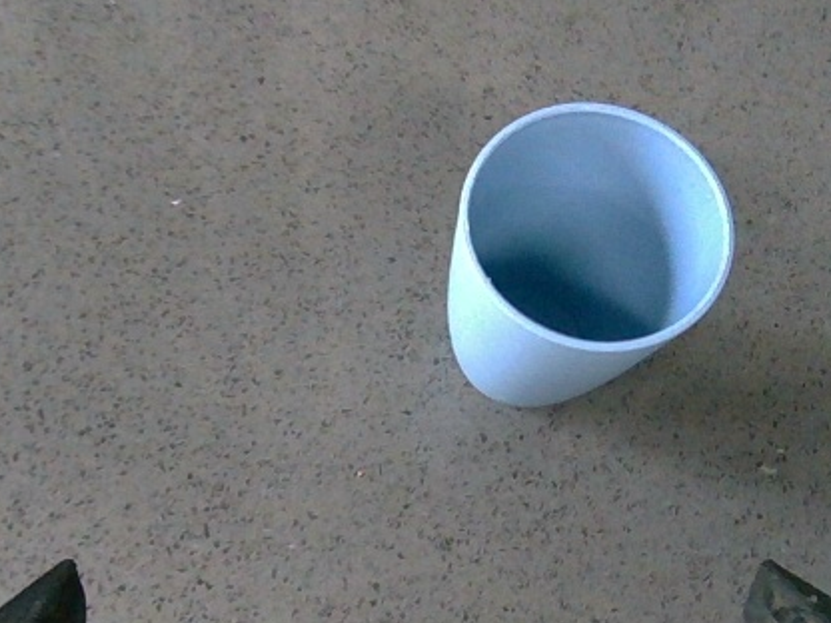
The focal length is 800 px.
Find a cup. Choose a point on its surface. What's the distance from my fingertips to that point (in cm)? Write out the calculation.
Where the fingertips would meet: at (402, 591), depth: about 10.2 cm
Cup: at (594, 242), depth: about 28.9 cm
Ahead = object depth - fingertip depth = 28.9 - 10.2 = 18.7 cm
Right of the fingertips: about 8.6 cm
Down from the fingertips: about -8.7 cm
Distance = sqrt(ahead^2 + right^2 + down^2) = sqrt(18.7^2 + 8.6^2 + (-8.7)^2) = 22.3 cm
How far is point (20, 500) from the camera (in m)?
0.309
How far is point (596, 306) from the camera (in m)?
0.311
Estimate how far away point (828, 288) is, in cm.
33.4
